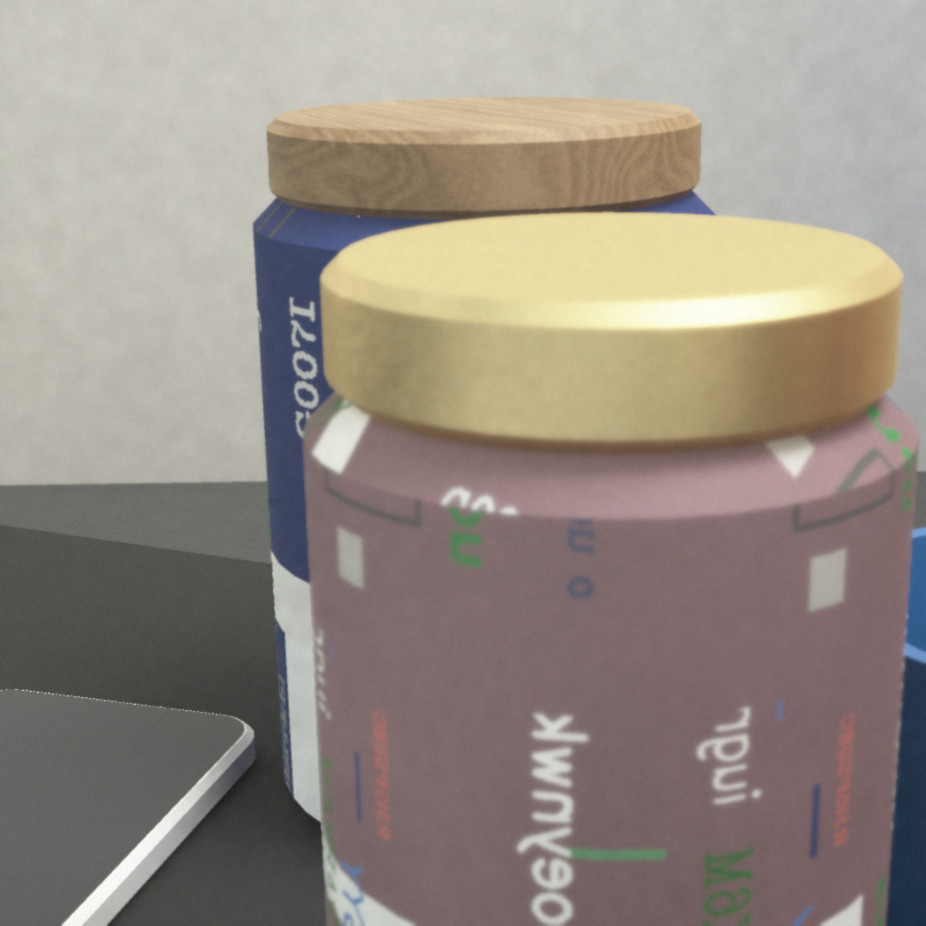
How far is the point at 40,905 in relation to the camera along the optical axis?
28.2 cm

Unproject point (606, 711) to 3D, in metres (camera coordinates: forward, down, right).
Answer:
(0.157, 0.025, 0.014)

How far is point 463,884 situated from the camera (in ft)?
0.550

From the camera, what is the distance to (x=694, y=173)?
0.289 meters

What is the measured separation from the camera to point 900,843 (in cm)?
23.0

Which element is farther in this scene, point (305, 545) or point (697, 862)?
point (305, 545)

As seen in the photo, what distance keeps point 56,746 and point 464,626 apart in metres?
0.207

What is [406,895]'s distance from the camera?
17.3cm

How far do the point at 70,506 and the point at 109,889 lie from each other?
10.024 feet

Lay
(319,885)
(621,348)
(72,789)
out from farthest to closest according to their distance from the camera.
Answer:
(72,789), (319,885), (621,348)

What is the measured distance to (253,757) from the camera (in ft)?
1.138

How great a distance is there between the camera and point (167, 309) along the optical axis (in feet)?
10.792

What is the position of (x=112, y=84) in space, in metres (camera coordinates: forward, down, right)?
(3.157, -0.756, -0.701)

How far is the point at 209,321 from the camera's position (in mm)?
3296

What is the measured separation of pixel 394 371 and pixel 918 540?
0.435 ft

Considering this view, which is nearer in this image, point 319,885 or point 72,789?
point 319,885

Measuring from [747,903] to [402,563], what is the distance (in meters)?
0.051
